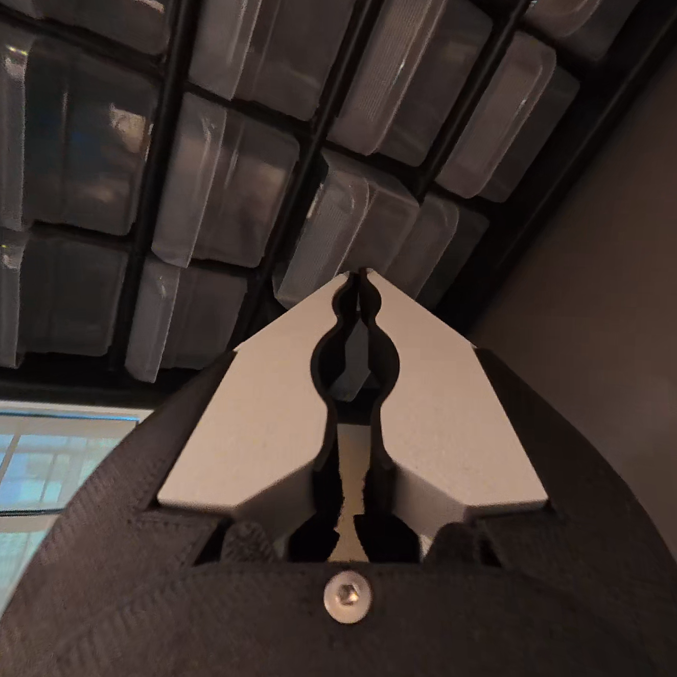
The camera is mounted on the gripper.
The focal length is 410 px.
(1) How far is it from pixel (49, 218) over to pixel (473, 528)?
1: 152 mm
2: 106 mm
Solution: 1
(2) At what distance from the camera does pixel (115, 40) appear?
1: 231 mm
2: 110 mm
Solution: 2
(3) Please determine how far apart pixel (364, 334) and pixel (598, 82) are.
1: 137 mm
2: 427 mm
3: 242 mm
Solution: 1
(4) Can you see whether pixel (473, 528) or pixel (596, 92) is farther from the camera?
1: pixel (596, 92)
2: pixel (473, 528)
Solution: 1
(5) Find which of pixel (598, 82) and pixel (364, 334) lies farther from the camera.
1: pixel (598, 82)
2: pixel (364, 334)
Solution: 2
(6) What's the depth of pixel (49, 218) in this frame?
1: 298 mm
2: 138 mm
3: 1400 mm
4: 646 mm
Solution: 2
